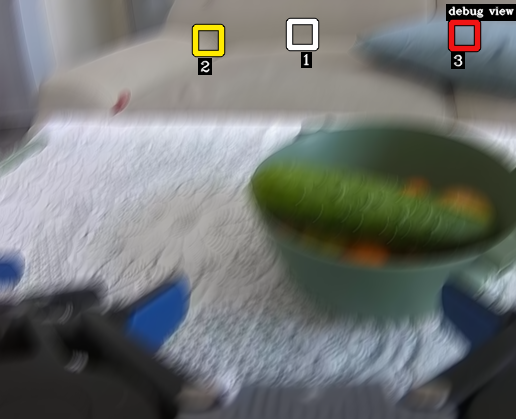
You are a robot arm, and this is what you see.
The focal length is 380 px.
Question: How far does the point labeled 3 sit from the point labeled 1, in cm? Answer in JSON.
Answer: {"value_cm": 68.4}

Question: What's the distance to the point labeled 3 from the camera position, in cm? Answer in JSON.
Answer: {"value_cm": 61.1}

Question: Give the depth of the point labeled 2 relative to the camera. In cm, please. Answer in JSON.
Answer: {"value_cm": 132.8}

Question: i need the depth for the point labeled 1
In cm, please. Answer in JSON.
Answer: {"value_cm": 119.9}

